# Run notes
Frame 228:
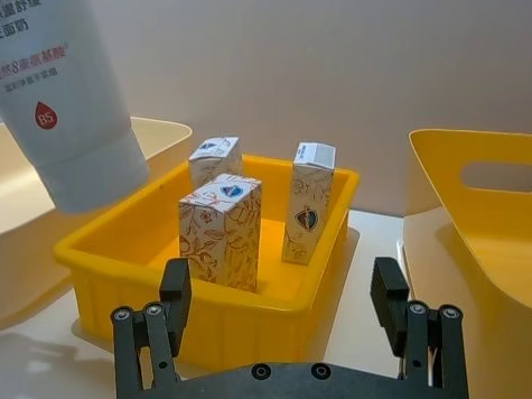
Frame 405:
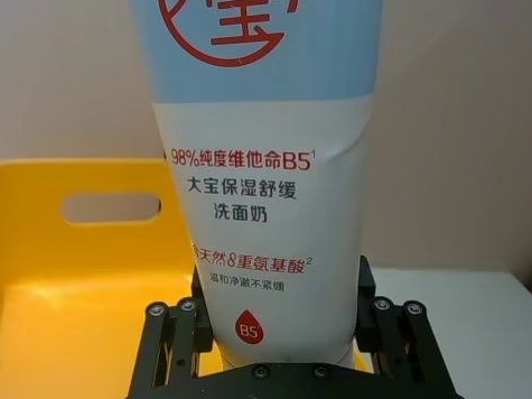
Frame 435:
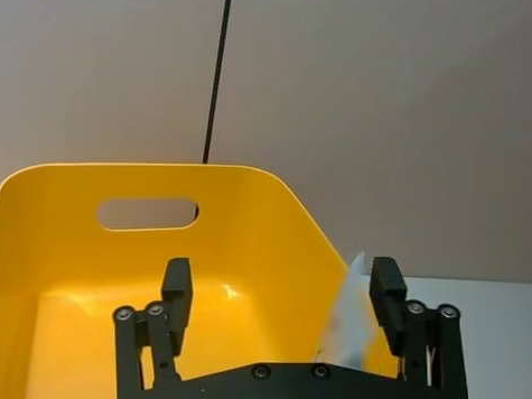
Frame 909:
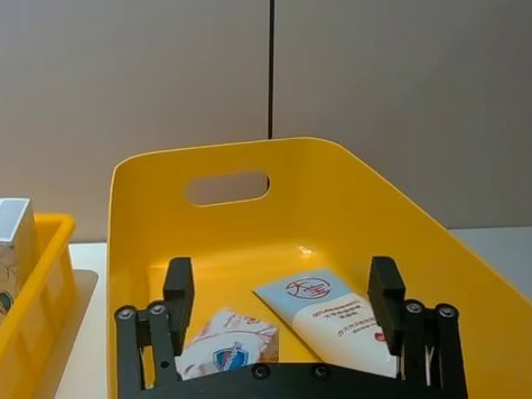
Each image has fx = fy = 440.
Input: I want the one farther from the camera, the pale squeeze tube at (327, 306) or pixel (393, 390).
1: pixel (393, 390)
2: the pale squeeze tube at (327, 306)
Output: 2
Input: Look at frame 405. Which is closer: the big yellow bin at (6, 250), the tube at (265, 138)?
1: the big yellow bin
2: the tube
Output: 2
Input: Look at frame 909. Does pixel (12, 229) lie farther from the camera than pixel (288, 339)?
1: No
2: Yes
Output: 1
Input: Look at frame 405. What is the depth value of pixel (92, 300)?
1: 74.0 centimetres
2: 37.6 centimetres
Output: 2
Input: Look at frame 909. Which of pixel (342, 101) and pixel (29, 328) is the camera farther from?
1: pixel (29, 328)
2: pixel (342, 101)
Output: 2
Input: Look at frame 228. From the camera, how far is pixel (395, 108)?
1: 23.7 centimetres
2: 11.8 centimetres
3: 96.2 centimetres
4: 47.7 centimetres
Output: 4
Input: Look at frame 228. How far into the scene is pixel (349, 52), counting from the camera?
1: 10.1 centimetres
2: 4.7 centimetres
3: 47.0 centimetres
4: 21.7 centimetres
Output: 3
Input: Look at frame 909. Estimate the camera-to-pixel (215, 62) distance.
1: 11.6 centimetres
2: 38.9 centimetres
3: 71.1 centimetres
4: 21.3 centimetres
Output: 2
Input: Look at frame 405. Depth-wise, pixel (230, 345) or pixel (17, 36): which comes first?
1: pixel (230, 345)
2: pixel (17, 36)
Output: 1
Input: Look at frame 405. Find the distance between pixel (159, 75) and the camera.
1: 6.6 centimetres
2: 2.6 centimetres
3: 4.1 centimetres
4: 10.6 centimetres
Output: 4
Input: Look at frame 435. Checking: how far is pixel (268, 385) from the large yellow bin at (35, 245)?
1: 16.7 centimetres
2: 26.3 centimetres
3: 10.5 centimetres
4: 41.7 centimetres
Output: 2
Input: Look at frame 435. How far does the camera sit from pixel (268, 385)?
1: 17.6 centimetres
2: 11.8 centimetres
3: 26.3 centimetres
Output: 2
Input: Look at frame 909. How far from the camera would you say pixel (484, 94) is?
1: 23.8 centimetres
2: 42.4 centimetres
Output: 2
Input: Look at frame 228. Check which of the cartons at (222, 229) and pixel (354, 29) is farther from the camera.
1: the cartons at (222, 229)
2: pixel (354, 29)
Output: 2
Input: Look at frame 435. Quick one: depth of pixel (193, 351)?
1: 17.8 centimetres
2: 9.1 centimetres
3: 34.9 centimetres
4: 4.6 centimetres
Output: 3
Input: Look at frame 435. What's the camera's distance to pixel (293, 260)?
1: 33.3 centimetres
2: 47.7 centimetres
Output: 1
